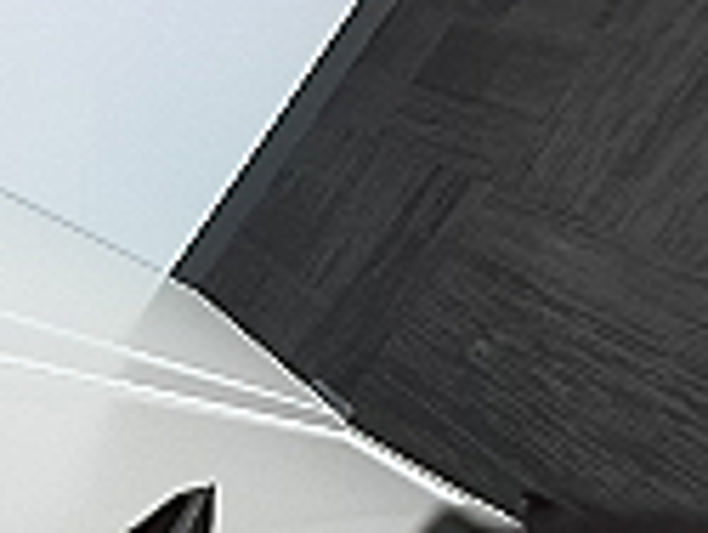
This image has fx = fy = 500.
line length the spot at pixel [495, 218] to the spot at pixel [121, 399] (metres): 0.74
line length the spot at pixel [212, 31] to the spot at pixel [184, 70] (metres): 0.10
line length the spot at pixel [484, 235] to the spot at pixel [654, 201] (metres): 0.26
the spot at pixel [580, 25] to the spot at pixel [121, 399] depth separation (metres): 0.60
distance from camera to the spot at pixel [184, 70] (metres): 0.95
lens-to-spot at pixel [654, 201] distance (metres): 0.87
the spot at pixel [212, 31] depth (metres): 0.96
